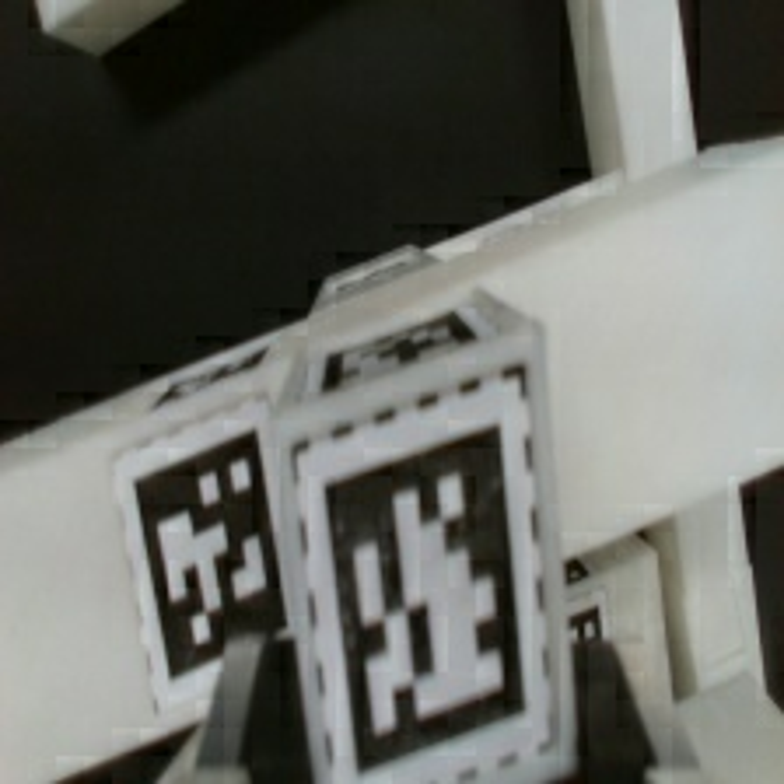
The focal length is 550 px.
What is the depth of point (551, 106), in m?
0.183
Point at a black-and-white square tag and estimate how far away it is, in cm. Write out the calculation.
Position in the image: (194, 502)
Endpoints: (136, 568), (273, 543)
Size in the image = sqrt((273 - 136)^2 + (568 - 543)^2) = 139 px
Actual size: about 2.6 cm
Depth = focal length * actual size / size in the image = 550 * 2.6 / 139 = 10.3 cm
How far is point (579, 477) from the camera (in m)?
0.106
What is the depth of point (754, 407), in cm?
10.5
